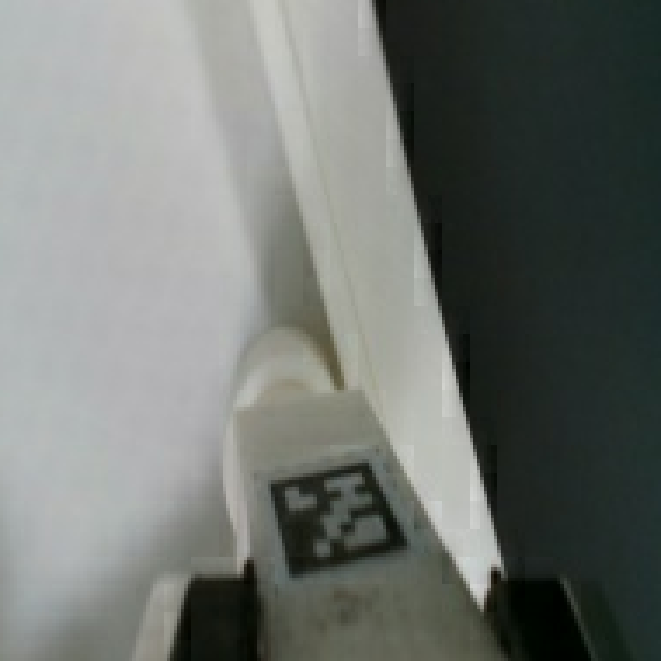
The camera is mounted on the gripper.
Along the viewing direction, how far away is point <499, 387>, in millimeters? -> 178 mm.
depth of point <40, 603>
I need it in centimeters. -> 16.1 cm.
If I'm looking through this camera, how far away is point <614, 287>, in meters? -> 0.180 m.
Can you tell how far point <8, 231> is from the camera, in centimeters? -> 15.1 cm.
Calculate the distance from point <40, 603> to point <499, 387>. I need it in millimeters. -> 144 mm.
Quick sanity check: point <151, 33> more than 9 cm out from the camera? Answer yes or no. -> Yes.
